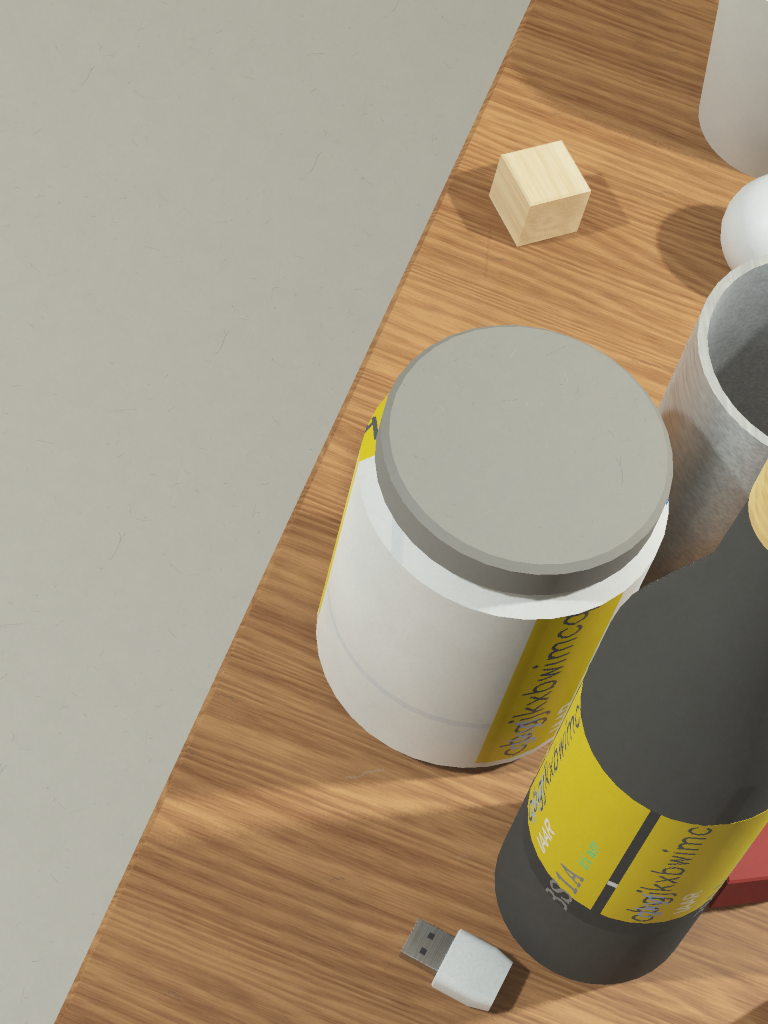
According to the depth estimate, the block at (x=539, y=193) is 31 inches from the camera.
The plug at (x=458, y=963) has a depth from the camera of 26 inches.
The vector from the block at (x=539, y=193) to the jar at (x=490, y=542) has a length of 9 inches.
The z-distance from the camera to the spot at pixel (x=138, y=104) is 64 inches.
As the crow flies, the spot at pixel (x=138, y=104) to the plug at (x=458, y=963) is 43 inches.
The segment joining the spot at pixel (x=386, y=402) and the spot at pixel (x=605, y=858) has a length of 5 inches.
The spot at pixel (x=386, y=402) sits 24 inches from the camera.
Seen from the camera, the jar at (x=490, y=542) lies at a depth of 23 inches.
